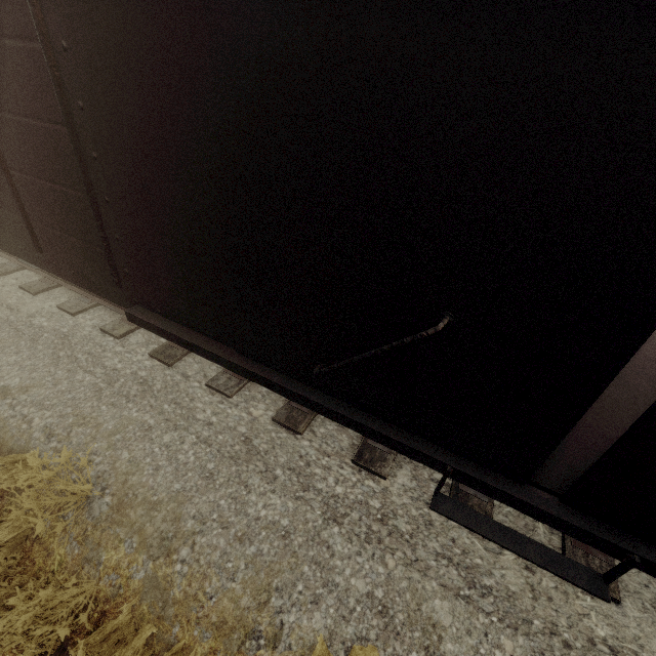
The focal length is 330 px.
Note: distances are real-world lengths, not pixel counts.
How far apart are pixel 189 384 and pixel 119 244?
6.33 feet

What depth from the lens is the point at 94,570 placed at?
296 cm

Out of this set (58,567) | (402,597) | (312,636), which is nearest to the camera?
(312,636)

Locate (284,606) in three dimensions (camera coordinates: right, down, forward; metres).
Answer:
(-0.35, 2.25, 2.65)

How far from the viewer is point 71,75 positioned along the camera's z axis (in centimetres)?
231

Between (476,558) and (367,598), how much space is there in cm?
104

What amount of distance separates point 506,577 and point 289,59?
4.08 metres

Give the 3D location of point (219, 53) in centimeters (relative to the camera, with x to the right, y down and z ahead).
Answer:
(-57, -145, 173)

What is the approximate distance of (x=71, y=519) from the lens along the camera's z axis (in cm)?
297

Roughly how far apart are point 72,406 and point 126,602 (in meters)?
2.27

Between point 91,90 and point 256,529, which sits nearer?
point 91,90

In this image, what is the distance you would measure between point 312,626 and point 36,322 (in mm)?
5520

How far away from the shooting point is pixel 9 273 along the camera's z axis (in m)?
5.91

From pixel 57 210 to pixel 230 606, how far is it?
12.9 feet

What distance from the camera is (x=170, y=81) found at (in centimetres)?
198

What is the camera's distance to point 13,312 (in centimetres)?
516

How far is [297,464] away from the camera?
352 centimetres

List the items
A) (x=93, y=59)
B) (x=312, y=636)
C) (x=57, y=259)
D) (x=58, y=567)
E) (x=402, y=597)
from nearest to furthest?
(x=93, y=59), (x=312, y=636), (x=402, y=597), (x=58, y=567), (x=57, y=259)

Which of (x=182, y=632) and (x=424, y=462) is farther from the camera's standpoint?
(x=182, y=632)

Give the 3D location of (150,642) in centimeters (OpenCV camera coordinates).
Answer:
(-144, 255, 266)

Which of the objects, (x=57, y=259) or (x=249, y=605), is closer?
(x=249, y=605)

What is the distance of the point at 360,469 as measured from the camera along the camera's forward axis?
3.50 metres

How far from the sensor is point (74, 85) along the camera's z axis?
7.70 ft
